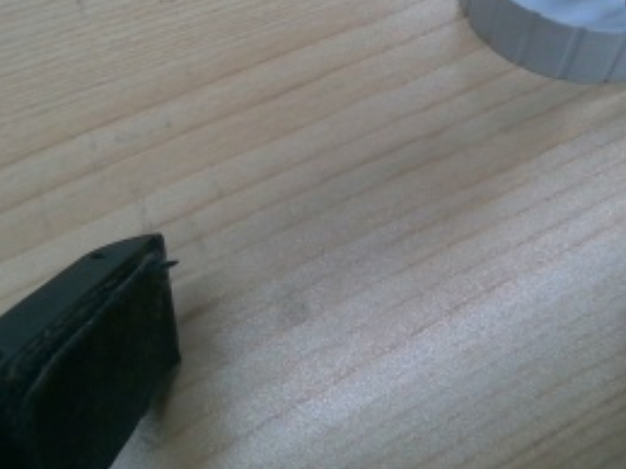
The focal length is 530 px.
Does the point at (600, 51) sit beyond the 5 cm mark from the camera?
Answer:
Yep.
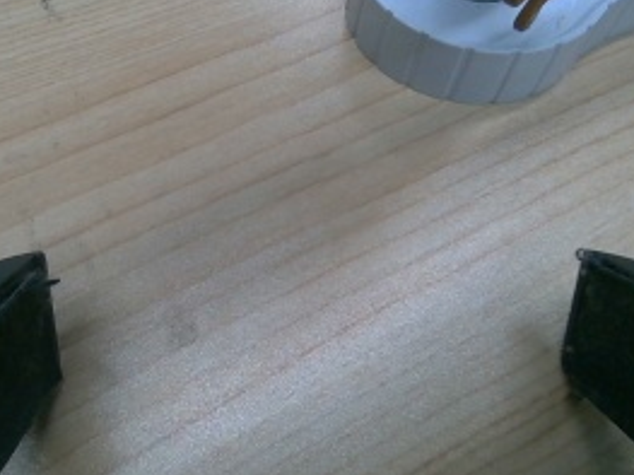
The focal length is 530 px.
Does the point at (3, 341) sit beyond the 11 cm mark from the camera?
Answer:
Nope.
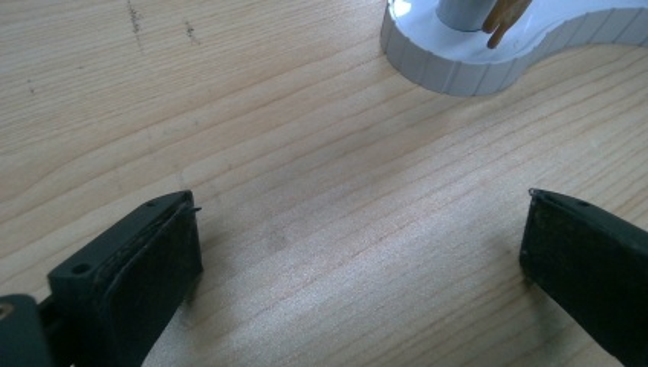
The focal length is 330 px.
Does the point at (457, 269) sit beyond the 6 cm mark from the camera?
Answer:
Yep.
